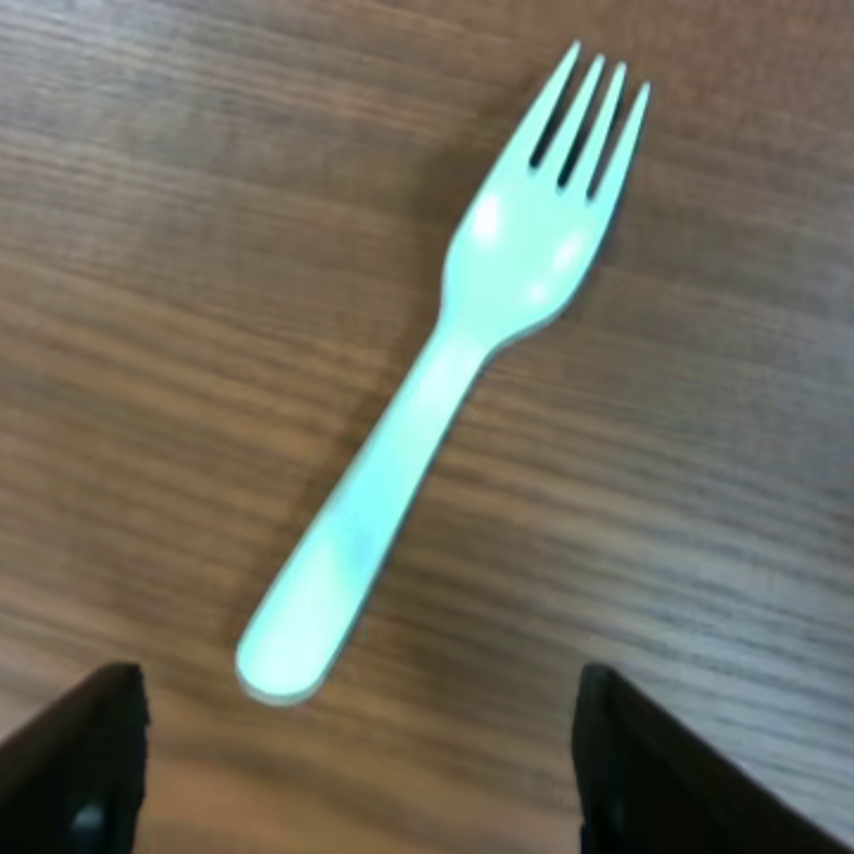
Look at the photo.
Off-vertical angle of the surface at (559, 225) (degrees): 88
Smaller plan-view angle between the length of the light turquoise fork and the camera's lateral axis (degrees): 62
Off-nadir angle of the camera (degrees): 23
